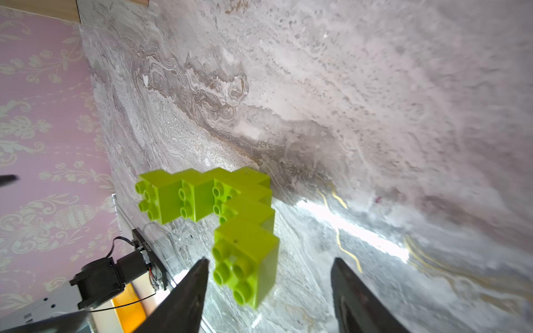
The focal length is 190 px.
<question>First claim: the small square lime-green studded brick @ (245,250) is nearer the camera than the stepped lego assembly. Second claim: the stepped lego assembly is nearer the camera than the small square lime-green studded brick @ (245,250). Which is false, the second claim or the first claim?</question>
<answer>the second claim</answer>
<question>To get the stepped lego assembly sharp after focusing on the small square lime-green studded brick @ (245,250), would the focus have to move closer in?</question>
<answer>no</answer>
